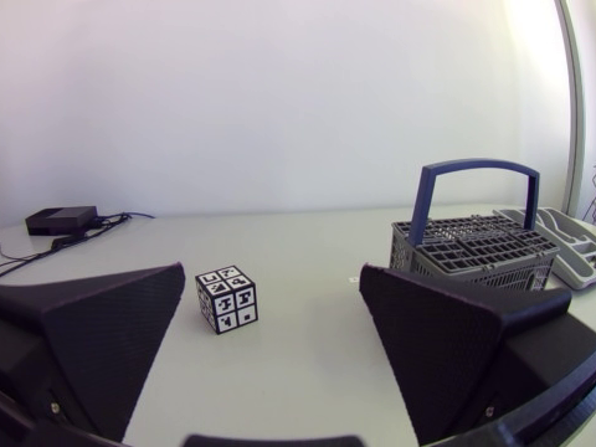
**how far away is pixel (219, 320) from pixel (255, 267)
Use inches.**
They're about 7.2 inches apart.

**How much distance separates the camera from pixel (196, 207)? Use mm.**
I'd say 780 millimetres.

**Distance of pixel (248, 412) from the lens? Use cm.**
Close to 22.3 centimetres.

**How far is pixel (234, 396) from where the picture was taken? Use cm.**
The camera is 24.1 centimetres from pixel (234, 396).

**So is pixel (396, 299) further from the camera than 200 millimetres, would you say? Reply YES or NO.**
NO

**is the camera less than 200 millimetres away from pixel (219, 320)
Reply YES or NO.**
NO

